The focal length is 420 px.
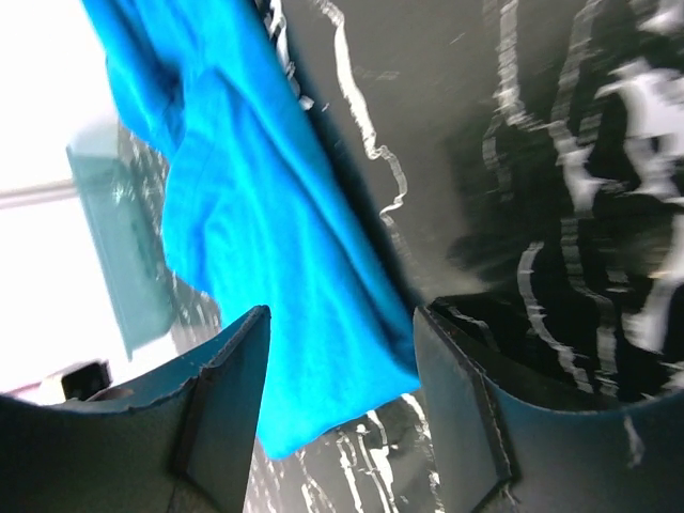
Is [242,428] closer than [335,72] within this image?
Yes

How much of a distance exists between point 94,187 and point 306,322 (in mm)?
684

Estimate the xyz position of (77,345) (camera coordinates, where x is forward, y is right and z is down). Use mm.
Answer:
(771, -500, 158)

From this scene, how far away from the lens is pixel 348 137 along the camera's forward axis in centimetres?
16.1

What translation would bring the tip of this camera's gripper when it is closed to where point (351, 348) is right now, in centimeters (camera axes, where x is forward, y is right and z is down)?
(2.6, 0.4, 1.7)

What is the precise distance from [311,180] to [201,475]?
0.119m

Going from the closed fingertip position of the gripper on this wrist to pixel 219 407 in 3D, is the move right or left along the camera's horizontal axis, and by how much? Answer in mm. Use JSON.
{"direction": "left", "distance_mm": 26}

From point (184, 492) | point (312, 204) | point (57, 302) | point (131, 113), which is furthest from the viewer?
point (57, 302)

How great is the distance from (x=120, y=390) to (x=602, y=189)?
106 millimetres

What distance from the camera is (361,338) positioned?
0.167 metres

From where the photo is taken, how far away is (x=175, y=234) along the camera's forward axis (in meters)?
0.287

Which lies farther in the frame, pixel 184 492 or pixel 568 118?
pixel 568 118

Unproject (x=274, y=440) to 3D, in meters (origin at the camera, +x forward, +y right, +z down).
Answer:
(0.269, -0.047, 0.116)

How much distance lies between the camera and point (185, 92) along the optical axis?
274mm

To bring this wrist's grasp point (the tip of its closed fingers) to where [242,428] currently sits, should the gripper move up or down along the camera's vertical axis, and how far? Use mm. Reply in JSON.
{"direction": "down", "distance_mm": 24}

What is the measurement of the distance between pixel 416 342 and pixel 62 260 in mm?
850

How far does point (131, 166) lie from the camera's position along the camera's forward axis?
0.654 metres

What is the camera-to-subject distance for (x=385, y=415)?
0.193 meters

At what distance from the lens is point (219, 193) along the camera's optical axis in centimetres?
24.1

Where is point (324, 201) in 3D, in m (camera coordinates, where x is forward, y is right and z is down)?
(0.169, -0.009, -0.024)

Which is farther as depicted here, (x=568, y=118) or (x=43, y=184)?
(x=43, y=184)

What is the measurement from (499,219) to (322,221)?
0.081m

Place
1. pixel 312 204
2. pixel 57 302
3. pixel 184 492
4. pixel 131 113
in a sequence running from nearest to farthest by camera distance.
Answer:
pixel 184 492, pixel 312 204, pixel 131 113, pixel 57 302

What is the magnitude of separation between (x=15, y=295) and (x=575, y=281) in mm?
912

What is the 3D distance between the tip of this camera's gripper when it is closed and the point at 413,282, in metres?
0.029

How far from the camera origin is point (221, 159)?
0.228 metres

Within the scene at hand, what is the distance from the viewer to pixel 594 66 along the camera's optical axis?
3.34 inches
